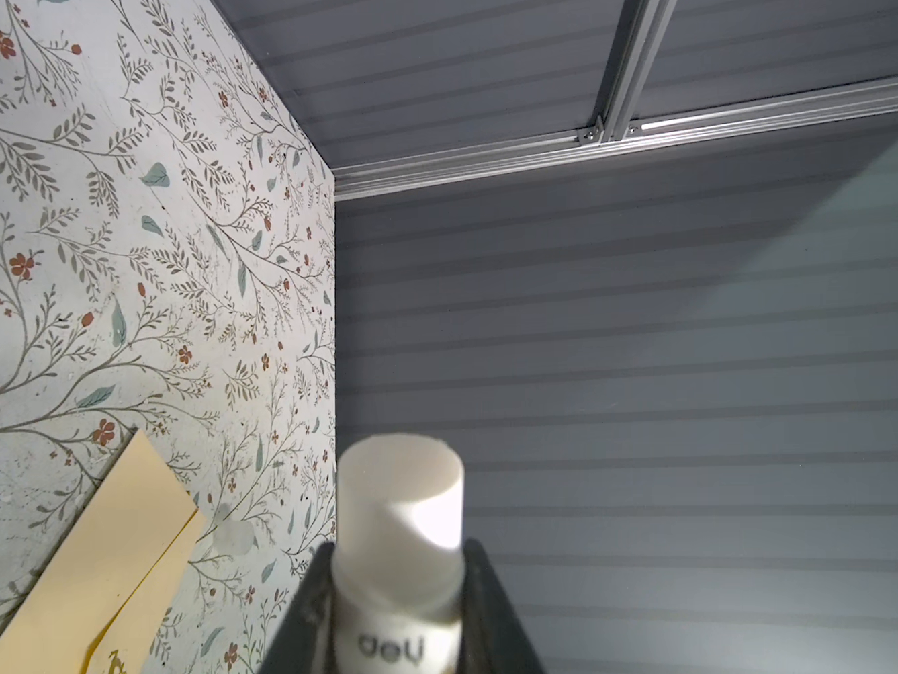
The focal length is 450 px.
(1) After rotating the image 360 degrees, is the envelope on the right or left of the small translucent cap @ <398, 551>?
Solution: Left
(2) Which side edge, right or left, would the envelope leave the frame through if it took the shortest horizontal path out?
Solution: Left
